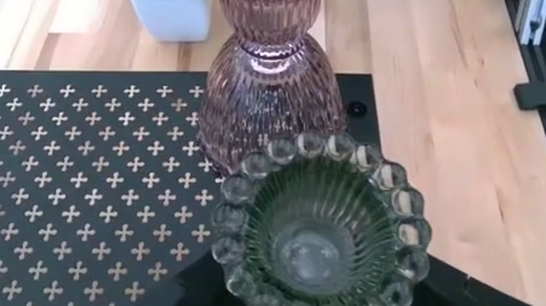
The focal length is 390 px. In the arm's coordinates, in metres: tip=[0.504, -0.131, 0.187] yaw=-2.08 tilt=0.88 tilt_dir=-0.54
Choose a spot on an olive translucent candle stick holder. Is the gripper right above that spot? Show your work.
Olive translucent candle stick holder: pixel (316, 232)
Spot straight below the gripper: (311, 249)
Gap right in the picture ≈ -0.003 m
Gap up in the picture ≈ -0.009 m, after correcting for the viewing angle (in raw pixels, the point is above the landing spot)
Picture right, in the arm's axes = (cos(yaw), sin(yaw)) = (cos(-2.08), sin(-2.08)) = (-0.487, -0.873)
Picture up, in the arm's axes = (-sin(yaw), cos(yaw)) = (0.873, -0.487)
Move = gap right * picture right + gap up * picture up = -0.003 * (-0.487, -0.873) + (-0.009) * (0.873, -0.487) = (-0.006, 0.007) m
Target = tip + move = (0.504, -0.131) + (-0.006, 0.007) = (0.498, -0.124) m
Length of the move = sqrt((-0.006)^2 + 0.007^2) = 0.009 m
Lined up (within 0.02 m)? 0.009 < 0.02, so yes
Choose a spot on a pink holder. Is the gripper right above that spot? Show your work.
Pink holder: pixel (271, 69)
Spot straight below the gripper: (311, 249)
Gap right in the picture ≈ -0.011 m
Gap up in the picture ≈ 0.059 m
Picture right, in the arm's axes = (cos(yaw), sin(yaw)) = (cos(-2.08), sin(-2.08)) = (-0.487, -0.873)
Picture up, in the arm's axes = (-sin(yaw), cos(yaw)) = (0.873, -0.487)
Move = gap right * picture right + gap up * picture up = -0.011 * (-0.487, -0.873) + 0.059 * (0.873, -0.487) = (0.057, -0.019) m
Target = tip + move = (0.504, -0.131) + (0.057, -0.019) = (0.561, -0.150) m
Length of the move = sqrt(0.057^2 + (-0.019)^2) = 0.060 m
Lined up (within 0.02 m)? 0.060 >= 0.02, so no
